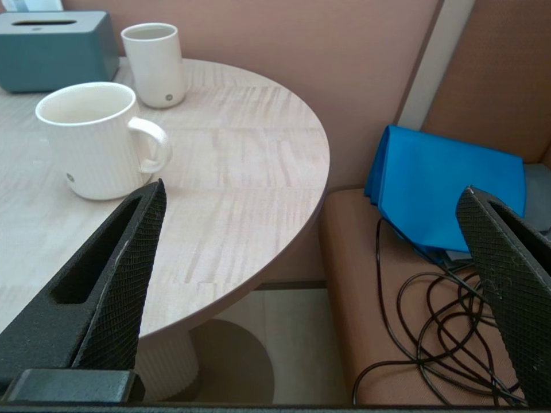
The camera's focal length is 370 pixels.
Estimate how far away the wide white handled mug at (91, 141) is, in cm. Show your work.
Real size ≈ 9.0 cm
Endpoints: (57, 162), (136, 116)
Apparent size = sqrt((136 - 57)^2 + (162 - 116)^2) = 91 px
Depth = focal length * real size / apparent size = 370 * 9.0 / 91 = 36.6 cm
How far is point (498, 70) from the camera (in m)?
0.683
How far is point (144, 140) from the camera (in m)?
0.385
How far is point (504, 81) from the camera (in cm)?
69.6
